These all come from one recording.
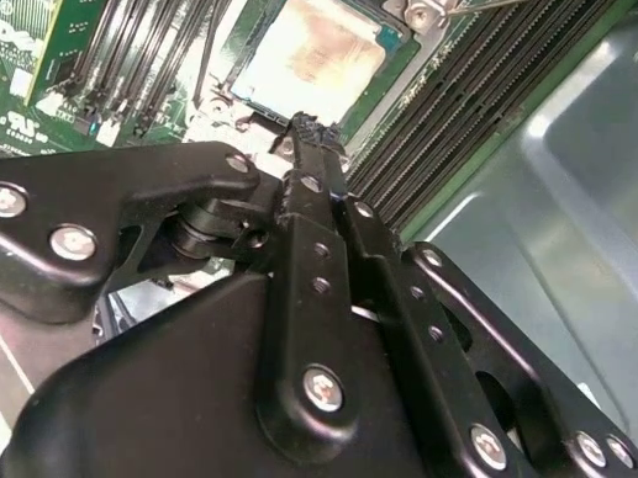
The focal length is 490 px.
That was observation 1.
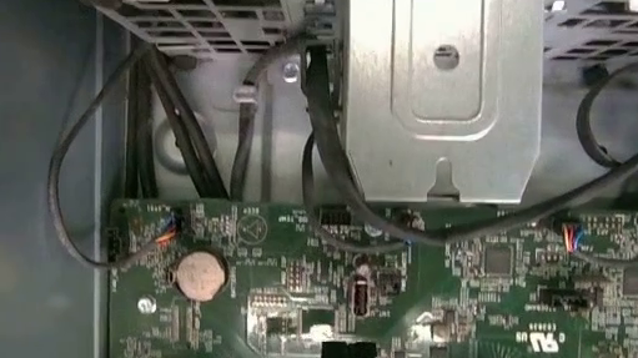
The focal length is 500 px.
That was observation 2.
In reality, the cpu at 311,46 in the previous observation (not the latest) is 4.3 centimetres wide.
